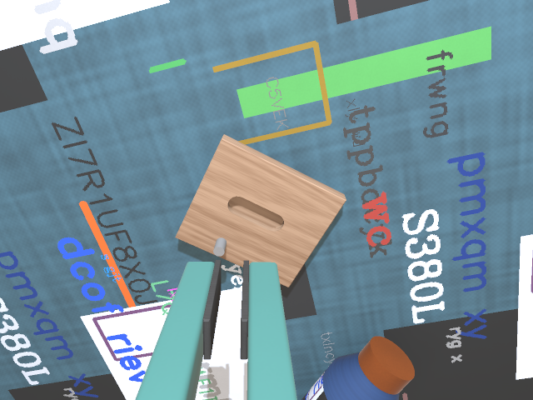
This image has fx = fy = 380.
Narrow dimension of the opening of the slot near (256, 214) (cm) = 1
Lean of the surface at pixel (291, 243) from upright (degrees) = 90
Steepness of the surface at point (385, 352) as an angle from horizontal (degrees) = 90
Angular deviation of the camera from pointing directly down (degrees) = 24
